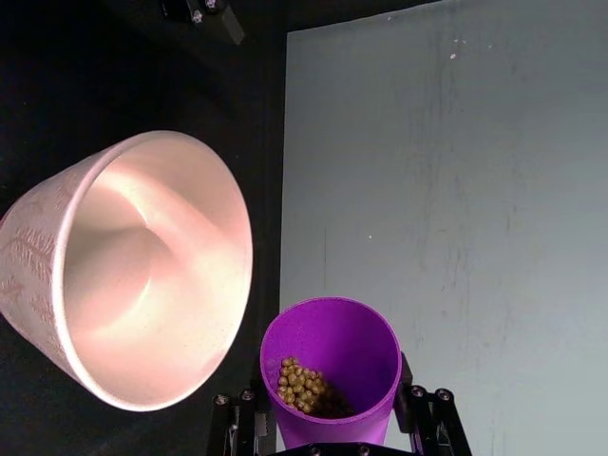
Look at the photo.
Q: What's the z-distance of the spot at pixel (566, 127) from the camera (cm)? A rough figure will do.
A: 59
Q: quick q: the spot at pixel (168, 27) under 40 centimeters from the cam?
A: yes
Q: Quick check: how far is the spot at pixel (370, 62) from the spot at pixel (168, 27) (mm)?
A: 509
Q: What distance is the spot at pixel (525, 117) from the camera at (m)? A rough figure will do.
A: 0.61
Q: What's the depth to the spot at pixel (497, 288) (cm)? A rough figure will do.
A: 63
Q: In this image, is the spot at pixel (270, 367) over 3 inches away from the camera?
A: yes
